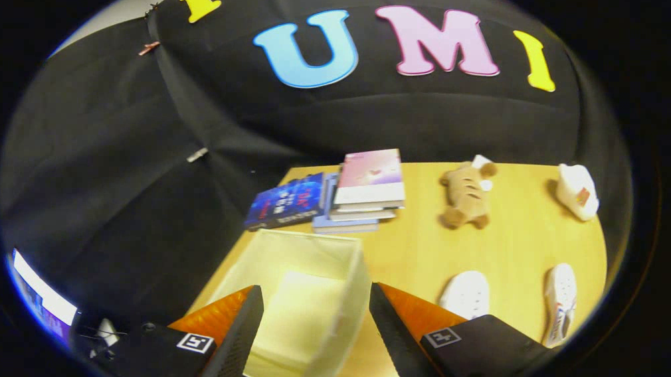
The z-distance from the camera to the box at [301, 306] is 37.7 centimeters.
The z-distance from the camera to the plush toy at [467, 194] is 45.3 centimeters.
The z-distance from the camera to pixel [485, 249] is 37.9 centimeters.
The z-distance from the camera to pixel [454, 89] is 55.9 centimeters.
